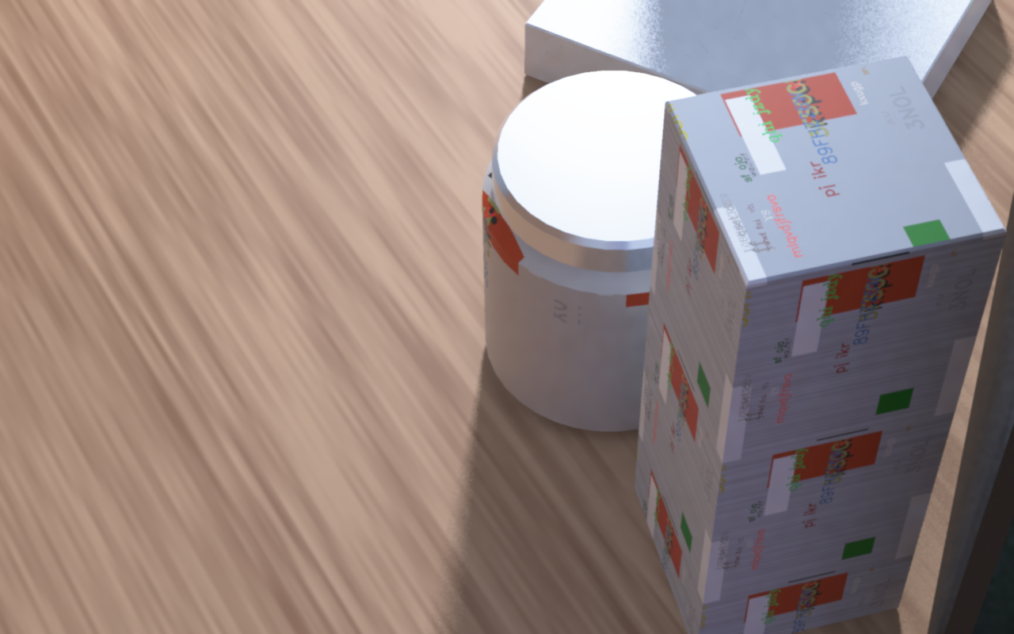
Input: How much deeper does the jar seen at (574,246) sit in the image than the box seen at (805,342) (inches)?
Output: That's about 4.1 inches.
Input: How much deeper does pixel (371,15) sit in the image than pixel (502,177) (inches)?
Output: That's about 7.9 inches.
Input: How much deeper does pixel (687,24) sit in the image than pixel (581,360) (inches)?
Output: That's about 5.1 inches.
